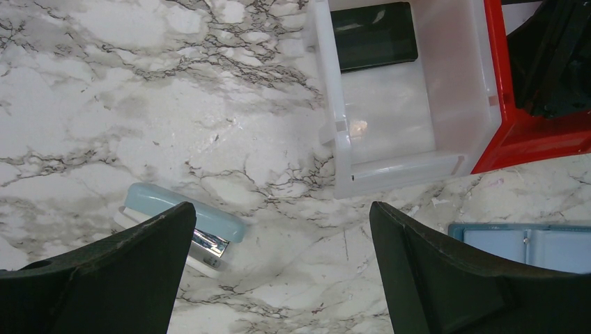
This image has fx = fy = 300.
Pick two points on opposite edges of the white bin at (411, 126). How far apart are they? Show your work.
Physical span ≈ 12.1 cm
Edges: (326, 99), (494, 76)
Span in pixels = √((494 − 326)² + (99 − 76)²) = 170 px
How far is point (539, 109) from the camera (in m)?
0.207
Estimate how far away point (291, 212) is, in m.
0.284
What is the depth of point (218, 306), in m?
0.282
